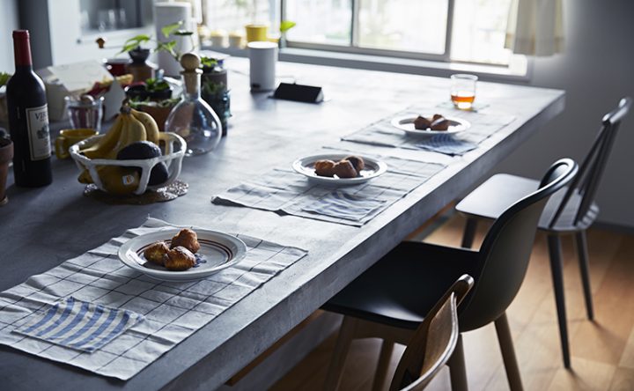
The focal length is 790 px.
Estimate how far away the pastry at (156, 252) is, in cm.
124.2
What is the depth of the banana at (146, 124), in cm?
169.1
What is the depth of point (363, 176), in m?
1.78
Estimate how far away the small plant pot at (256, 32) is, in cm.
363.5
